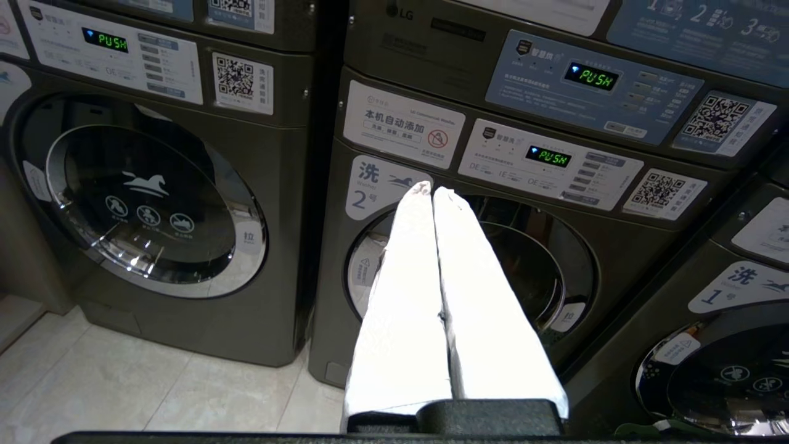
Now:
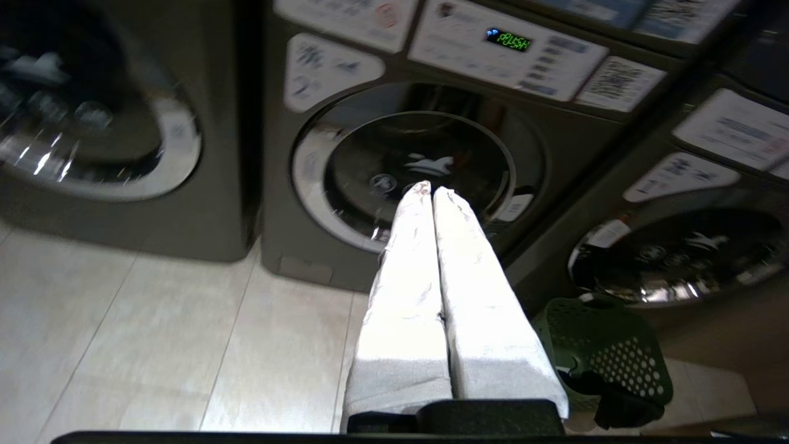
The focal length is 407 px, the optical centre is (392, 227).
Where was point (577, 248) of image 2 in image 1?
[643, 365]
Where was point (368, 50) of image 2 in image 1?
[420, 167]
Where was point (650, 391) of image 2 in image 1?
out of view
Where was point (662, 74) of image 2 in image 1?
[703, 184]
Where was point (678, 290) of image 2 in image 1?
[780, 425]
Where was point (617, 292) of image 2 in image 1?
[700, 421]
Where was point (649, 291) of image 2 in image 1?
[740, 423]
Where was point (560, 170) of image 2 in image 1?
[613, 278]
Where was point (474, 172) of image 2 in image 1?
[525, 281]
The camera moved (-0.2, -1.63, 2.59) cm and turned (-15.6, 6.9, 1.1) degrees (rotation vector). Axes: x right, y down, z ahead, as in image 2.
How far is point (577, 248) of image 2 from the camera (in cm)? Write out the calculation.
Same point in image 1: (643, 365)
Lens distortion: small
Corrected for the turn = (643, 365) rotated by (15.6, -6.9, -1.1) degrees = (571, 241)
Disparity in y = 241 - 248 = -7 px, too small to triangulate
Depth ~ 103.2 cm
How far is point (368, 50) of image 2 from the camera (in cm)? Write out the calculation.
Same point in image 1: (420, 167)
Lens distortion: small
Corrected for the turn = (420, 167) rotated by (15.6, -6.9, -1.1) degrees = (369, 46)
Disparity in y = 46 - 50 = -4 px, too small to triangulate
Depth ~ 63.0 cm
